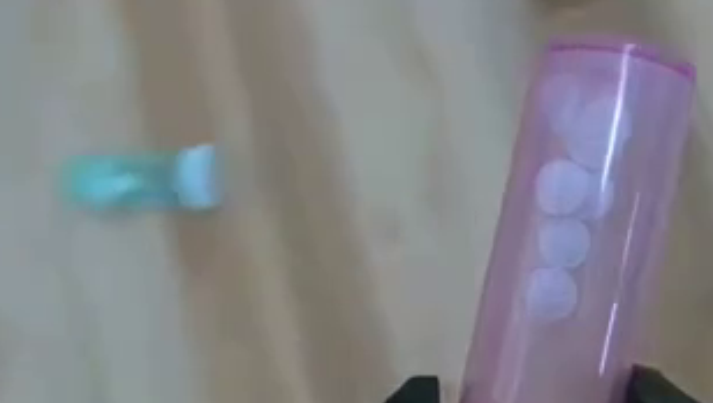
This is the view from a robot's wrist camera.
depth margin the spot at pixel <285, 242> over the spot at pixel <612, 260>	231 millimetres
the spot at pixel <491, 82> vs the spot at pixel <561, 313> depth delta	226 millimetres
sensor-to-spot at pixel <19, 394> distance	342 millimetres
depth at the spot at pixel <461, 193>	320 millimetres
